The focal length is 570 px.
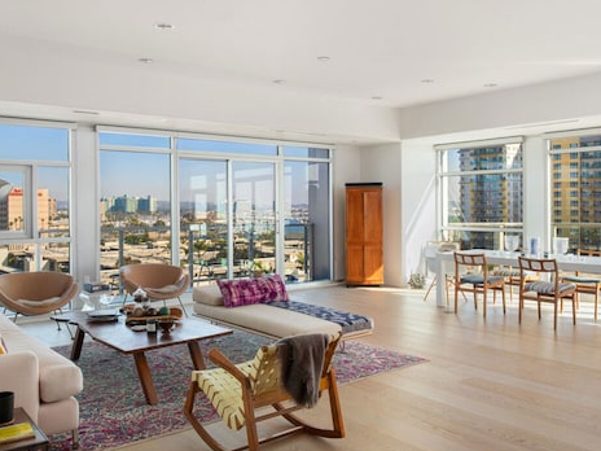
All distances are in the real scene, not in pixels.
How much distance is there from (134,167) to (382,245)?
4.59 m

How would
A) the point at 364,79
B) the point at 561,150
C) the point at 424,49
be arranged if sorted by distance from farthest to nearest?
the point at 561,150 > the point at 364,79 > the point at 424,49

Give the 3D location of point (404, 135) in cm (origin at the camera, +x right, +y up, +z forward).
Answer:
(175, 151, 972)

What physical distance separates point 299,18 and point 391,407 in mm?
3313

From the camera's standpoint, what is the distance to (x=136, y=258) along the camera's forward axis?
8.12 metres

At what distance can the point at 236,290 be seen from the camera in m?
5.91

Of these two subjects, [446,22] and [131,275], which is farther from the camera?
[131,275]

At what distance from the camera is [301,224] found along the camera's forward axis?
10.3m

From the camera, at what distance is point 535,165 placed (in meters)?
9.19

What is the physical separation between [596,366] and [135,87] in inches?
222

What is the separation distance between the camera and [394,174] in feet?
33.4

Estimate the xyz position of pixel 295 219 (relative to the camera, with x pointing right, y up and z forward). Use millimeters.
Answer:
(-82, 103, 10173)

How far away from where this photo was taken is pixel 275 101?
8.17m

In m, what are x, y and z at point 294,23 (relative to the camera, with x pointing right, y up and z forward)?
(-0.05, 1.82, 5.19)

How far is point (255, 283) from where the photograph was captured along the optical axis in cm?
614

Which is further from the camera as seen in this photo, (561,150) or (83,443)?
(561,150)

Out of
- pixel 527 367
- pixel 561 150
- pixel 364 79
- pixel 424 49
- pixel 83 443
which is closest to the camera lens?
pixel 83 443

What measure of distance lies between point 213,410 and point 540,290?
4512 mm

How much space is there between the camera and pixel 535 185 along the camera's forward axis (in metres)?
9.21

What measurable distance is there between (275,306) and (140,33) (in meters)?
2.98

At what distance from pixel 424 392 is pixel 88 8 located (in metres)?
4.10

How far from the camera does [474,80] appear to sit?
25.1 feet

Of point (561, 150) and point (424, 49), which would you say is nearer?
point (424, 49)
